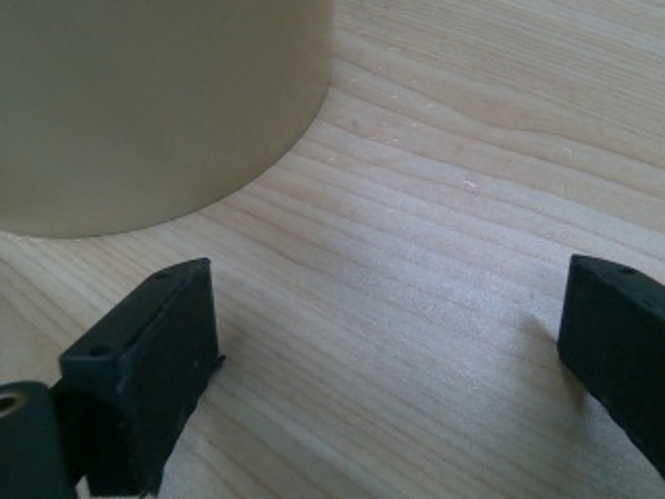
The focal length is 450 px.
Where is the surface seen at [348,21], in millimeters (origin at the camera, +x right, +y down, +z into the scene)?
(6, -81, 160)

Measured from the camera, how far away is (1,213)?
109mm

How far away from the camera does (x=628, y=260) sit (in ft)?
0.364

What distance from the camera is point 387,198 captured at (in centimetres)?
12.2

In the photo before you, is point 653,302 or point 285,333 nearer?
point 653,302

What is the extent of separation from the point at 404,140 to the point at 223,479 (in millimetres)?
98

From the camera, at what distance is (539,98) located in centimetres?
13.9

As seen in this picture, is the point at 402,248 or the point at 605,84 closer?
the point at 402,248

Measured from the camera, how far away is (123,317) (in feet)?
0.222

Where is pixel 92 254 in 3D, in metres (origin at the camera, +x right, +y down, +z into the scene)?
(-0.061, 0.001, 0.117)

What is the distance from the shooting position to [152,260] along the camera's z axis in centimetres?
11.5

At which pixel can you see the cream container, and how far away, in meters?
(107, 107), 0.085 meters

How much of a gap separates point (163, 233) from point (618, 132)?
5.28 inches

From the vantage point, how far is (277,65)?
106 millimetres

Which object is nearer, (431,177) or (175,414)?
(175,414)

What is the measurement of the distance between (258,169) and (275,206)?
0.012 metres

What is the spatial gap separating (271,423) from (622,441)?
73 millimetres

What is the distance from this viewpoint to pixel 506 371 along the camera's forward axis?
0.324 ft
